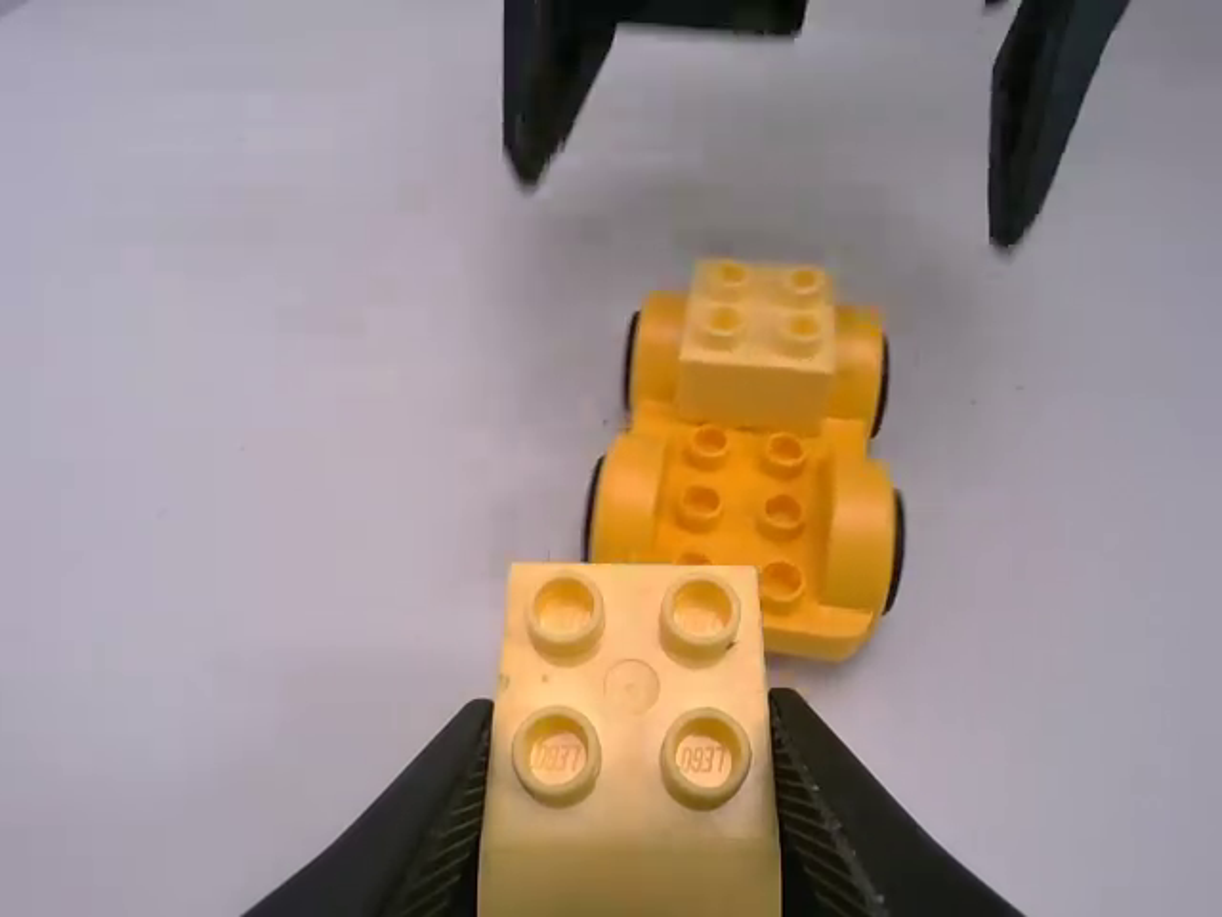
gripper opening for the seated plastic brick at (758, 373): 3.2 cm.
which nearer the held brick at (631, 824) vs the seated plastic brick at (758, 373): The held brick.
